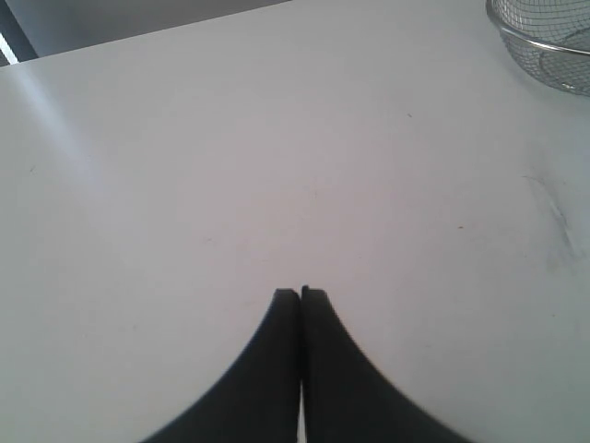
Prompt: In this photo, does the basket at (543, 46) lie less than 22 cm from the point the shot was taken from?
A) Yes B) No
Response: B)

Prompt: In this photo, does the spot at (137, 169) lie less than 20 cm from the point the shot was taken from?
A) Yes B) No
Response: B)

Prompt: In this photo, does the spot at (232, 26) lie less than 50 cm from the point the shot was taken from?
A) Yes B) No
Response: B)

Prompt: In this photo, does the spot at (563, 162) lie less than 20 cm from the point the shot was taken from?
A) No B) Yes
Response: A)

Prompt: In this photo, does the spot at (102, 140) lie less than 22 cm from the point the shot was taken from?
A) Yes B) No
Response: B)

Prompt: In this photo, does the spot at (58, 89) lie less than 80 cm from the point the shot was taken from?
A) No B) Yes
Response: B)

